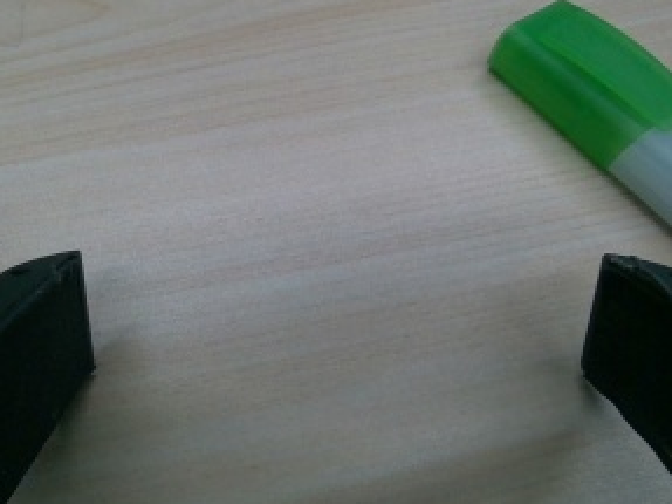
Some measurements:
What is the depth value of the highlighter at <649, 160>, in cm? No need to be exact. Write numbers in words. Eleven centimetres.
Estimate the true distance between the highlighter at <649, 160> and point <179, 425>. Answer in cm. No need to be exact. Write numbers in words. Eleven centimetres.
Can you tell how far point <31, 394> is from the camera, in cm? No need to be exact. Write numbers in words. Six centimetres.
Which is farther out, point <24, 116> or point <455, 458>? Point <24, 116>.
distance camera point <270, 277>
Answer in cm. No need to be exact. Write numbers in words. Ten centimetres.
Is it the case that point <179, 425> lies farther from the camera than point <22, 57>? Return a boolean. False
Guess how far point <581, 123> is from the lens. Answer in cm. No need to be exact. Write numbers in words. Twelve centimetres.
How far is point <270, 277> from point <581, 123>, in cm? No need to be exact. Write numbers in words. Eight centimetres.
